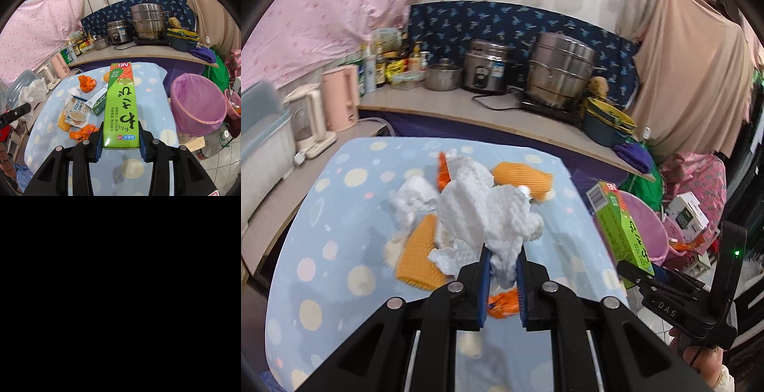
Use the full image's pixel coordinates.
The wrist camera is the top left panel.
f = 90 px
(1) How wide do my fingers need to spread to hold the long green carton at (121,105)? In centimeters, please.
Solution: 3.8 cm
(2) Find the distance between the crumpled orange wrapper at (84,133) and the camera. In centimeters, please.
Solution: 23.2 cm
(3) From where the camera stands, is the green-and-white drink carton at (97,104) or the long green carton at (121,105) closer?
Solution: the long green carton
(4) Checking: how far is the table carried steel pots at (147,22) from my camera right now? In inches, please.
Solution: 18.8 in
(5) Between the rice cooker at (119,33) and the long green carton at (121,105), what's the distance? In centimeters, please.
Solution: 86.7 cm
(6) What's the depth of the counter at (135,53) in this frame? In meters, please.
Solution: 0.548 m
